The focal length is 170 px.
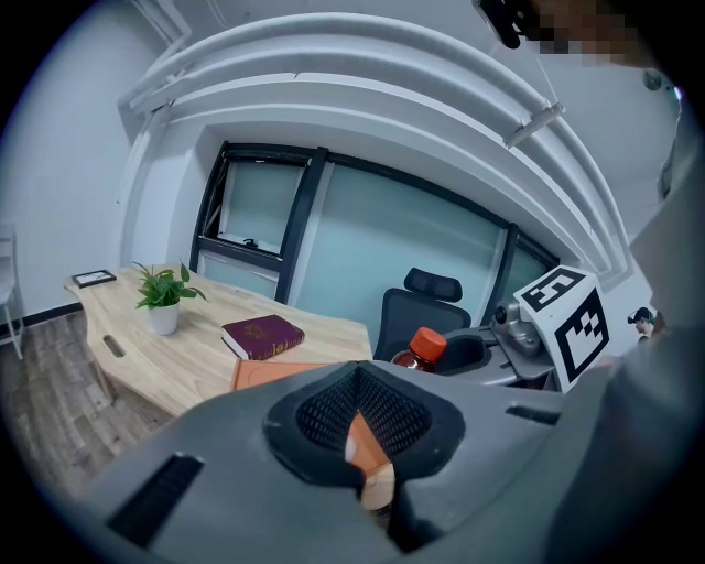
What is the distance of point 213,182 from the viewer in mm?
1043

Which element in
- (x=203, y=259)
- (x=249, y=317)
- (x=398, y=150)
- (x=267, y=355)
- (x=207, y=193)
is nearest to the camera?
(x=267, y=355)

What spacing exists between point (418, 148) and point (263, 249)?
1.343 metres

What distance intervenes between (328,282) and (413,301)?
2.034ft

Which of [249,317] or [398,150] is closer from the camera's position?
[249,317]

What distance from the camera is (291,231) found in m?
1.076

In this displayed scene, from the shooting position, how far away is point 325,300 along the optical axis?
1242 mm

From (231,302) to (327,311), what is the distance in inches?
27.47

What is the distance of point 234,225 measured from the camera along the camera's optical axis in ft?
4.182

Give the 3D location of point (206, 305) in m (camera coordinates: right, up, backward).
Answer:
(-0.619, -0.103, -0.562)

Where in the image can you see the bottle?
(423, 350)

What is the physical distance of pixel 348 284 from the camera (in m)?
1.223

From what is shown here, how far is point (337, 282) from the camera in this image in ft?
4.012

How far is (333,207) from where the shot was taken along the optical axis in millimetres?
1155

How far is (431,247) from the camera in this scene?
1.184m

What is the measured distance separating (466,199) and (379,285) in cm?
97.6

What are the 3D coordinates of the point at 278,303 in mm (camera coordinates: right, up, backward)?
(-410, -120, -853)

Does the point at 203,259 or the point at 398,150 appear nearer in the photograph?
the point at 398,150
